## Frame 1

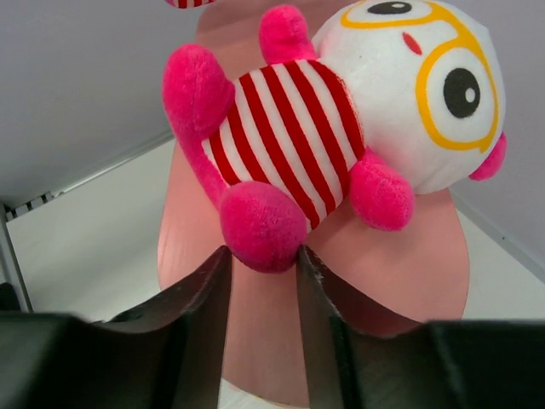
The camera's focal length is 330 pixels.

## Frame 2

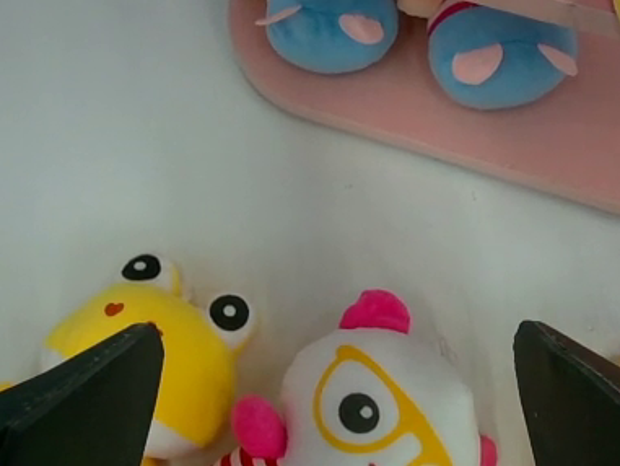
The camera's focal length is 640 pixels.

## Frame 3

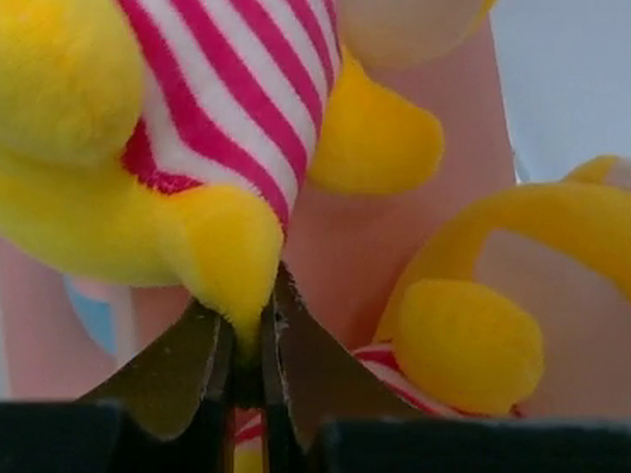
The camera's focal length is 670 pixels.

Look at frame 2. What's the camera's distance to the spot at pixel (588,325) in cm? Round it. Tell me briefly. Depth: 41 cm.
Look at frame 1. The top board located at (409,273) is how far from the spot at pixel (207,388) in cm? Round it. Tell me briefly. Approximately 13 cm.
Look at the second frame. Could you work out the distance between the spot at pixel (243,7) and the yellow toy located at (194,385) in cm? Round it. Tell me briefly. roughly 28 cm
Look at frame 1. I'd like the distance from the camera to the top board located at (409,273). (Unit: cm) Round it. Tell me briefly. 18 cm.
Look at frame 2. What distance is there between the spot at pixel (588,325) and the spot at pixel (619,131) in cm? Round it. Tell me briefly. 13 cm or so.
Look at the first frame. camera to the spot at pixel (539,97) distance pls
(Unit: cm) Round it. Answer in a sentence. The depth is 43 cm.
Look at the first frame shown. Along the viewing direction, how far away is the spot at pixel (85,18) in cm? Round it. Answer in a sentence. I'd estimate 54 cm.
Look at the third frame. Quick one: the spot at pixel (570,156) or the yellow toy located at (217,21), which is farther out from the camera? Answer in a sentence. The farther one is the spot at pixel (570,156).
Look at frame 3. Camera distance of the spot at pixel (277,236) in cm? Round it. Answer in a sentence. The camera is 12 cm from the spot at pixel (277,236).
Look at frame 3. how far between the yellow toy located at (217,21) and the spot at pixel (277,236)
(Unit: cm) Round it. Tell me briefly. About 4 cm, straight-line.
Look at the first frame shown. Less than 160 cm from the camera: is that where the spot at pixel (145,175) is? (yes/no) yes
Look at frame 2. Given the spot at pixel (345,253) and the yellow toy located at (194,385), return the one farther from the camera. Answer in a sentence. The spot at pixel (345,253) is more distant.
